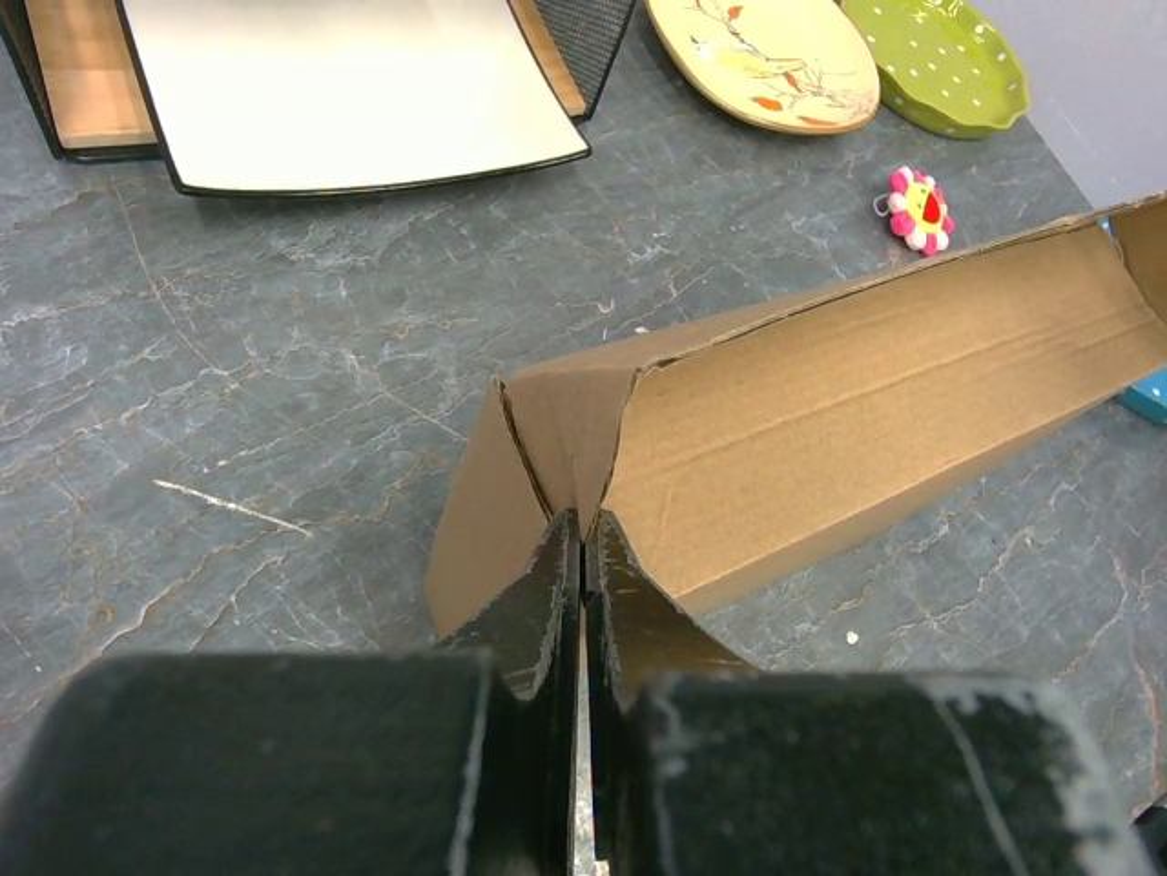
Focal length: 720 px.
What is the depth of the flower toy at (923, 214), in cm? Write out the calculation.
Real size ≈ 6.4 cm
Opposite edges: (890, 181), (949, 241)
Apparent size = √((949 − 890)² + (241 − 181)²) = 84 px
Depth = focal length × real size / apparent size = 720 × 6.4 / 84 = 54.9 cm
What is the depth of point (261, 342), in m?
0.339
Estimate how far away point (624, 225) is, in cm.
44.4
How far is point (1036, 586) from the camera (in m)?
0.431
